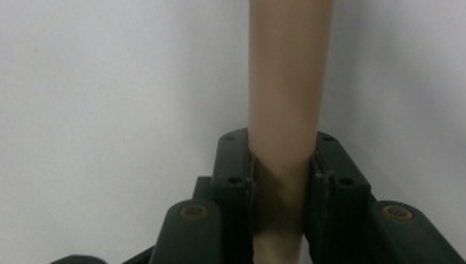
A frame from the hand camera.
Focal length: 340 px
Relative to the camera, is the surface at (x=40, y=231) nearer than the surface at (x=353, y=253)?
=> no
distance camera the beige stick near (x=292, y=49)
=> 7.0cm
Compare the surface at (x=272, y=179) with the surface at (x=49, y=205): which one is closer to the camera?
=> the surface at (x=272, y=179)
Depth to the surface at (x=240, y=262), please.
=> 8.1cm
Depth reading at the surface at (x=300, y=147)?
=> 8.1cm
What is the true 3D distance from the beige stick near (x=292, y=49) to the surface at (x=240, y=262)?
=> 5.1cm
